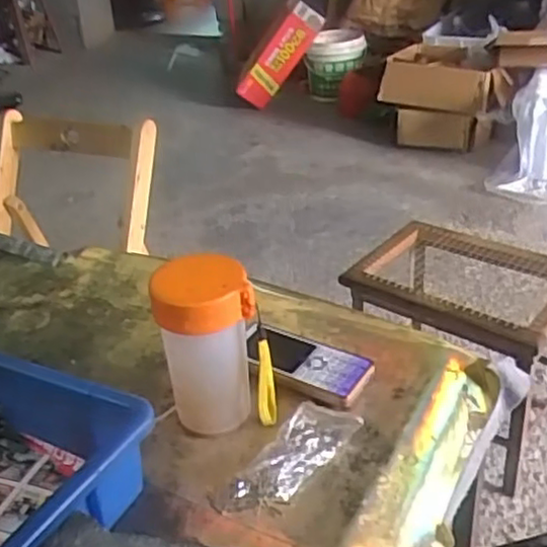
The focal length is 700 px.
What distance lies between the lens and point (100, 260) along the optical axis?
79.0 centimetres

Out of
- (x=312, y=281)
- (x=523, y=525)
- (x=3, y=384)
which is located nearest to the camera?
(x=3, y=384)

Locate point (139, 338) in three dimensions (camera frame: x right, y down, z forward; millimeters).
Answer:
(-128, 62, 663)

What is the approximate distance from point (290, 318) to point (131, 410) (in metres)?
0.23

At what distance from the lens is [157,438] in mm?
554

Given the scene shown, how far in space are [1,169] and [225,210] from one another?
2.940ft

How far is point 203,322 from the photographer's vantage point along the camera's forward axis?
1.573 feet

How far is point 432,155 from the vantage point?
237.6 centimetres

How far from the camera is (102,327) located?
0.68 meters

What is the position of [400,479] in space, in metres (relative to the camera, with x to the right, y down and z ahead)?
(0.091, 0.148, 0.506)

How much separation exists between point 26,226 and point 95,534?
1036 millimetres

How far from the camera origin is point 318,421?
0.55m

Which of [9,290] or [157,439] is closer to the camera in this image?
[157,439]

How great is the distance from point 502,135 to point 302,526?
2224 millimetres

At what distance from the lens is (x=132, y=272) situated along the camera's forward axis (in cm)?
76.2

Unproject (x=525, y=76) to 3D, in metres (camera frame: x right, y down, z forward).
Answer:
(0.831, -0.651, 2.319)

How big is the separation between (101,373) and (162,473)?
135mm

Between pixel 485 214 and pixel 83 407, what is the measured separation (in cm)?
167.5

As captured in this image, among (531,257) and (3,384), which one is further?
(531,257)

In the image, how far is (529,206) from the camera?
2.03m

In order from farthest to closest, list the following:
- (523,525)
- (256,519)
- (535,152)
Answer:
(535,152) → (523,525) → (256,519)

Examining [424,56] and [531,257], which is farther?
[424,56]

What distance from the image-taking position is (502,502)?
1.15 meters
